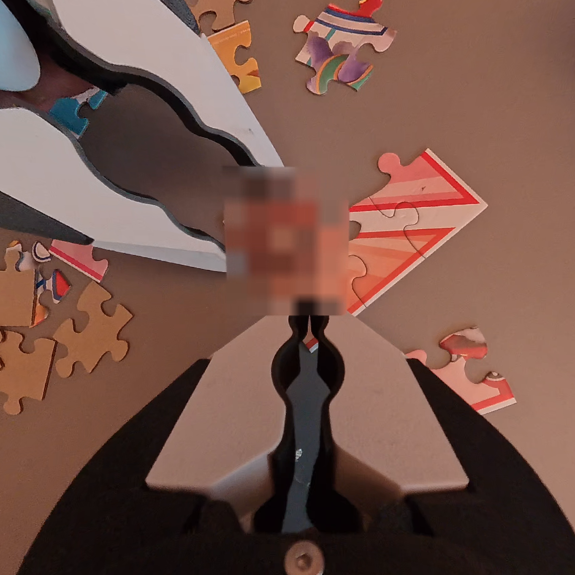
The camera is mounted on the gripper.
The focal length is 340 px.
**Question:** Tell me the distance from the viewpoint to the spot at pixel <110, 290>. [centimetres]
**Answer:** 18.9 cm

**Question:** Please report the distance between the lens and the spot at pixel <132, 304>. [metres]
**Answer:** 0.184 m

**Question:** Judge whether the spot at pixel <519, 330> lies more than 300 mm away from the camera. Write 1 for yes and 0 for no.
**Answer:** 0

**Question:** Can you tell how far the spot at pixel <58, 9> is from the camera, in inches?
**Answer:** 4.2 in

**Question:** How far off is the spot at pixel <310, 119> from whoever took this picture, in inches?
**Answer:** 7.0 in

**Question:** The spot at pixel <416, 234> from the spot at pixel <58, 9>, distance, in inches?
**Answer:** 5.4 in

